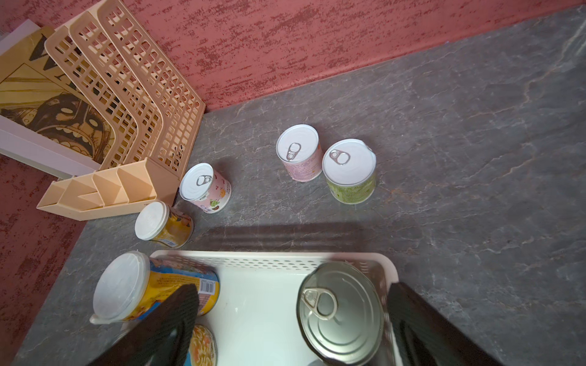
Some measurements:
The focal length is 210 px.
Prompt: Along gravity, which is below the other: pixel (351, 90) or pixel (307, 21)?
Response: It's pixel (351, 90).

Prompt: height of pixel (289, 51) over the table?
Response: Its height is 6.6 centimeters.

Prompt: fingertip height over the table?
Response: I'd estimate 21.7 centimeters.

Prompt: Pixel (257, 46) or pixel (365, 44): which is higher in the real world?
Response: Pixel (257, 46) is higher.

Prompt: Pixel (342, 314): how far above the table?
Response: It's 10.8 centimeters up.

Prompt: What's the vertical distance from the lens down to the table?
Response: It's 31.8 centimeters up.

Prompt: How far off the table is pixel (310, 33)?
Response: It's 8.8 centimeters up.

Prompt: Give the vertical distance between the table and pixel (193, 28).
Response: It's 17.5 centimeters up.

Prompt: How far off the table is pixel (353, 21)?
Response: It's 8.0 centimeters up.

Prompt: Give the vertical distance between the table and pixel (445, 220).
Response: Its height is 0.0 centimeters.

